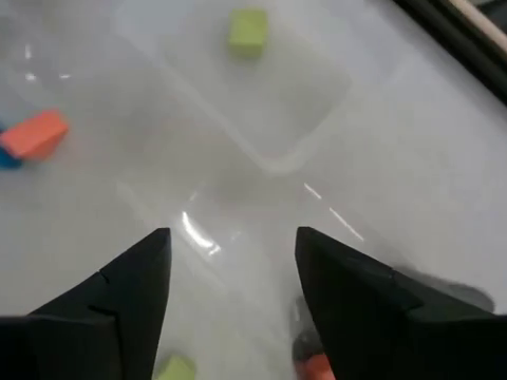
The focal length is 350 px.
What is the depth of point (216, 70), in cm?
32.1
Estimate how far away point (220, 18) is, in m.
0.319
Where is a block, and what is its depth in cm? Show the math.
Position in the image: (247, 37)
Edges: (229, 33), (267, 33)
Span in pixels = 267 - 229 = 38 px
Physical span ~ 3.1 cm
Depth = focal length * physical span / span in pixels = 350 * 3.1 / 38 = 28.6 cm
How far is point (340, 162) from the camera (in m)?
0.311
